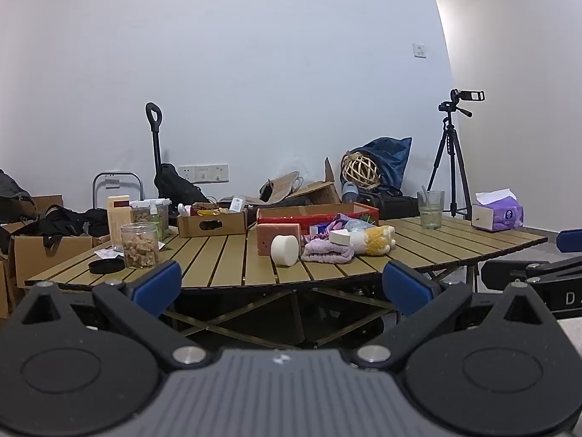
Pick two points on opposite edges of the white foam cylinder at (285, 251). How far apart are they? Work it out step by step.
Actual size ~ 6.3 cm
Edges: (269, 251), (300, 251)
Apparent size = 300 - 269 = 31 px
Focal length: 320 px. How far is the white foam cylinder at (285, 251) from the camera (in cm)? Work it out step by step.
Depth = focal length * actual size / apparent size = 320 * 6.3 / 31 = 65.0 cm
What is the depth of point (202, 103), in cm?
155.8
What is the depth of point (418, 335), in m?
0.065
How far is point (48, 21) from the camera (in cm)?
140.1
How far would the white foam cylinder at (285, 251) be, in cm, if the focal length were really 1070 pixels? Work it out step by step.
Depth = focal length * actual size / apparent size = 1070 * 6.3 / 31 = 217.5 cm
